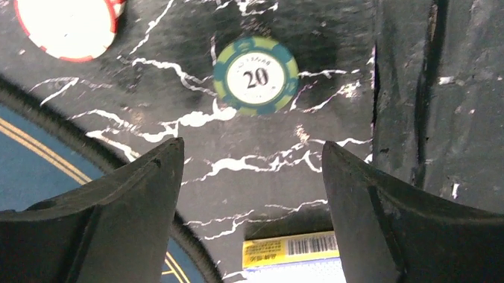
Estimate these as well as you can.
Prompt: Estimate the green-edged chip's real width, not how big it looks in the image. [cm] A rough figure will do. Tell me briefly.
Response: Somewhere near 4 cm.

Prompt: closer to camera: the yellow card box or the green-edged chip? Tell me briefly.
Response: The green-edged chip, by the look of it.

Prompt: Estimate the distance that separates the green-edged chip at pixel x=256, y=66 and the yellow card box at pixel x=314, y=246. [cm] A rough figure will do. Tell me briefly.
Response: Somewhere around 12 cm.

